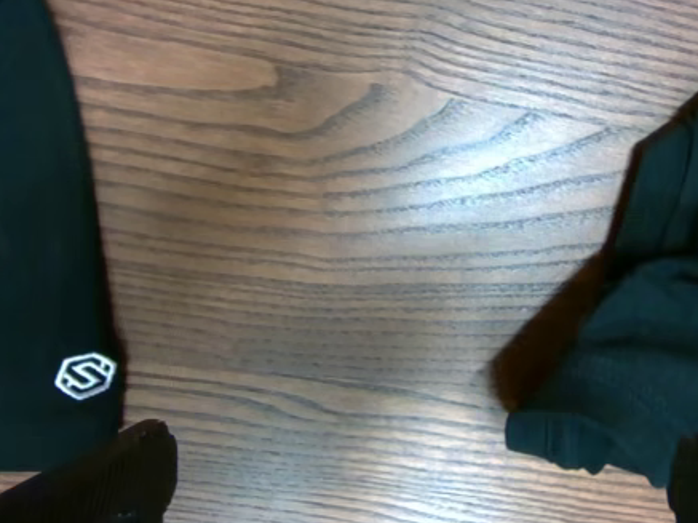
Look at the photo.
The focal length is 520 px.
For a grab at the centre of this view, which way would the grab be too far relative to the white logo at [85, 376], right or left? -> right
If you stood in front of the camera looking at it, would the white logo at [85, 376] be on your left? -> no
